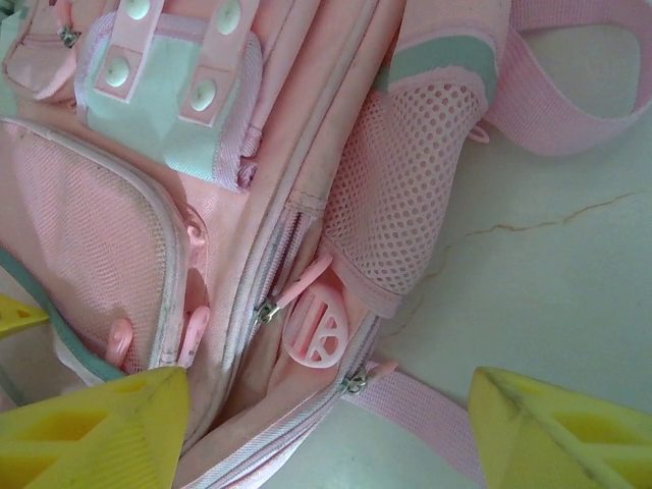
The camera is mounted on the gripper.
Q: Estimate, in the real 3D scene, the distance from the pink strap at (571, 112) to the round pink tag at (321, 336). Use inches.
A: 5.1
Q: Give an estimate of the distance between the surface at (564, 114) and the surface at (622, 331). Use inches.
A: 3.3
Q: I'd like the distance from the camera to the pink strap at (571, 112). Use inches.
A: 5.9
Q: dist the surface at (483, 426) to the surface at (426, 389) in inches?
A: 4.1
